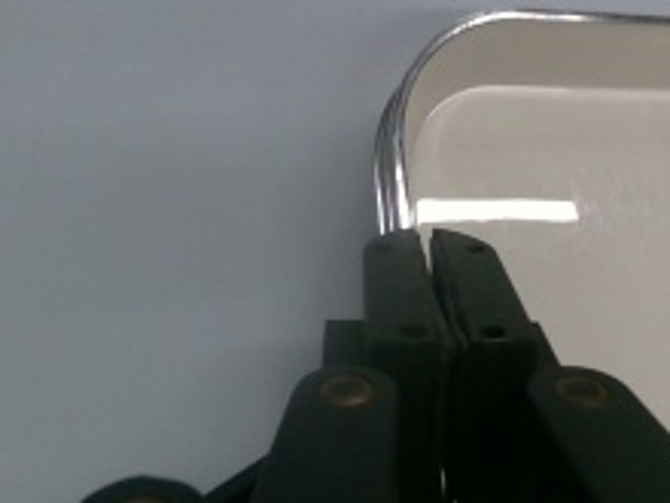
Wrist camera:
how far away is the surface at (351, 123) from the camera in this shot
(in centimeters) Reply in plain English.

The surface at (351, 123) lies at roughly 15.4 centimeters from the camera.

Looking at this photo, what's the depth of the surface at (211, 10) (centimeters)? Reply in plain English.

The surface at (211, 10) appears at a camera distance of 15.3 centimeters.

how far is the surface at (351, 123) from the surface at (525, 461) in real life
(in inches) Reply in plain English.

The surface at (525, 461) and the surface at (351, 123) are 3.8 inches apart.

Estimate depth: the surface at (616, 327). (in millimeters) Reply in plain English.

The surface at (616, 327) is at a depth of 148 millimeters.

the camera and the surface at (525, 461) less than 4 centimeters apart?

nope

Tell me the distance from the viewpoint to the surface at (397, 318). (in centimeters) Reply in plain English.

Along the camera's viewing axis, the surface at (397, 318) is 8.3 centimeters out.

